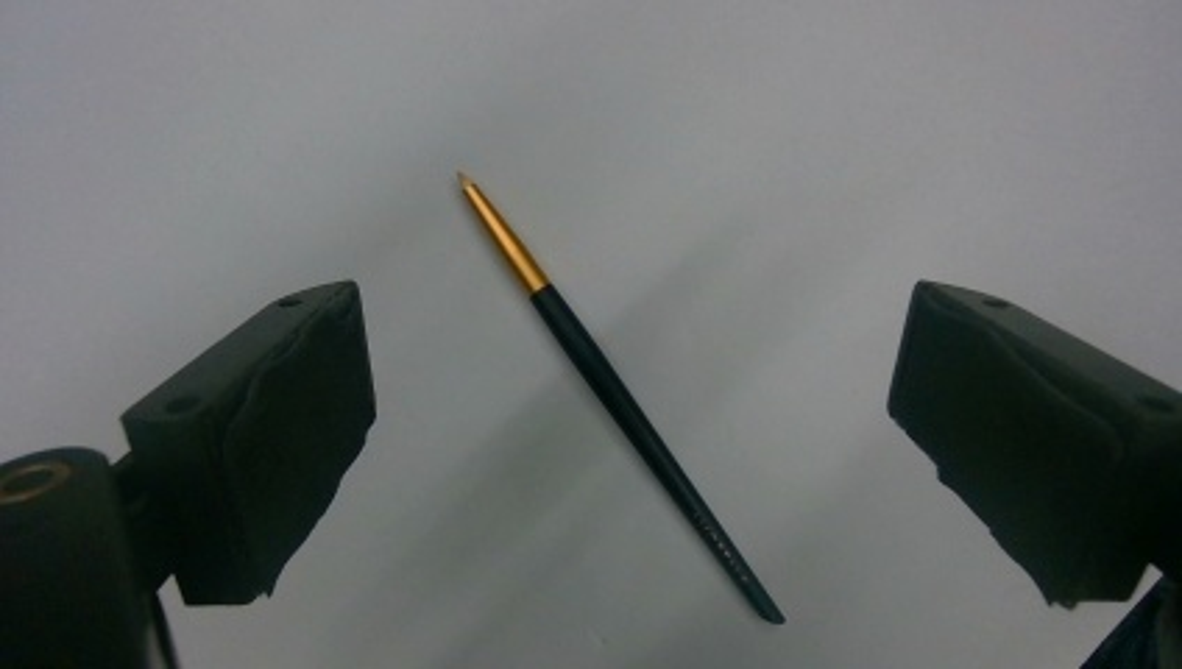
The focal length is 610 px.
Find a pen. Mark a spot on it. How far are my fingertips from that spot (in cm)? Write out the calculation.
Where the fingertips would meet: at (617, 308), depth ≈ 10.8 cm
Pen: at (567, 330), depth ≈ 16.4 cm
Forward = object depth - fingertip depth = 16.4 - 10.8 = 5.6 cm
Right of the fingertips ≈ -1.1 cm
Down from the fingertips ≈ 0.3 cm
Straight-line distance = √(forward² + right² + down²) = √(5.6² + (-1.1)² + 0.3²) = 5.7 cm
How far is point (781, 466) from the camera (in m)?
0.167
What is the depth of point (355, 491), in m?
0.159
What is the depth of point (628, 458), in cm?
16.5
